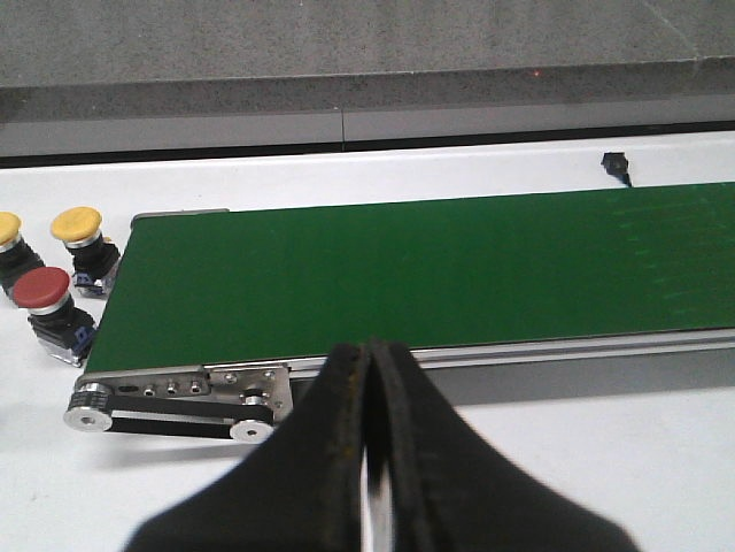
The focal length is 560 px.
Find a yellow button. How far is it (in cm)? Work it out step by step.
Location: (77, 223)
Edges: (52, 224), (100, 224)
Size in the image = 100 - 52 = 48 px
Actual size ≈ 3.7 cm
Distance from the camera = focal length * actual size / size in the image = 560 * 3.7 / 48 = 43.2 cm
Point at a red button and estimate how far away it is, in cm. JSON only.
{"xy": [41, 286], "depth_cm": 40.1}
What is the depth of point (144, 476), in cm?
37.8
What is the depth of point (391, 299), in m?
0.397
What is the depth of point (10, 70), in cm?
59.1
